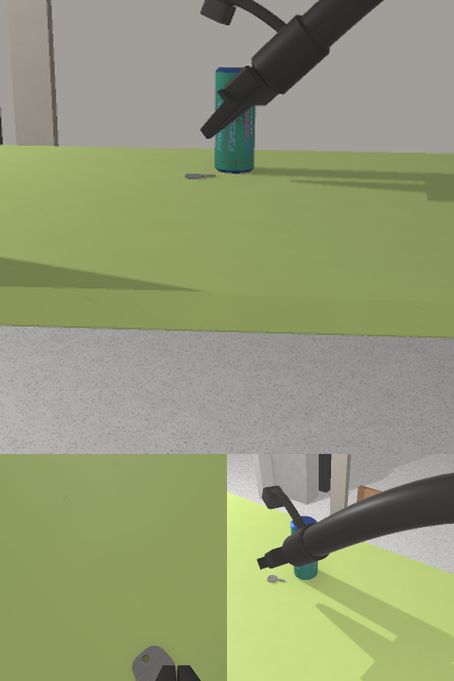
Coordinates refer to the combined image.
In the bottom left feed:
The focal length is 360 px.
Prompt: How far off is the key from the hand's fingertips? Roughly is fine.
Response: 5 cm

